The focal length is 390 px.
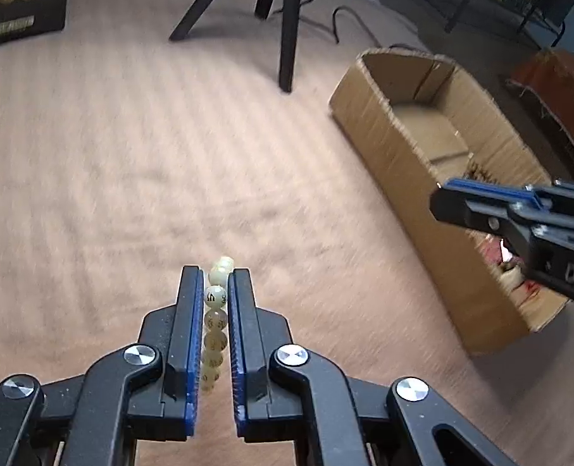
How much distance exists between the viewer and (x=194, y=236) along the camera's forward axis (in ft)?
0.765

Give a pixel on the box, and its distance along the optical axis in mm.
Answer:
(401, 155), 271 mm

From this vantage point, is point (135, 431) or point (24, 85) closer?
point (135, 431)

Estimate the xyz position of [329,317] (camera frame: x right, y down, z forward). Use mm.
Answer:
(27, 52, 239)

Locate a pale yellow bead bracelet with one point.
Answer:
(214,332)

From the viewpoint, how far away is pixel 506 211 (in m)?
0.154

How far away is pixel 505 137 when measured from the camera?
353 millimetres

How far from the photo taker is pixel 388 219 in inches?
11.82

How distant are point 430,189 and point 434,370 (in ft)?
0.408

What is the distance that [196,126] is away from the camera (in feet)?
0.917

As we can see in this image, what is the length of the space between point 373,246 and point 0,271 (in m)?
0.244

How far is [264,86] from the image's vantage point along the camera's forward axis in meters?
0.335

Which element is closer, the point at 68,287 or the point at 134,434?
the point at 134,434

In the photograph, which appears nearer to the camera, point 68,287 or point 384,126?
point 68,287

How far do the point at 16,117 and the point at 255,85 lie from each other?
0.678ft

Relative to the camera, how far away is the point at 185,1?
0.368 metres

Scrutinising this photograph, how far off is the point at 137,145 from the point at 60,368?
158mm

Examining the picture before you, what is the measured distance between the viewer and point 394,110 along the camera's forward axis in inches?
14.75

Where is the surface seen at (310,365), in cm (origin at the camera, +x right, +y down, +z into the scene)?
(0.6, 2.8, 7.8)
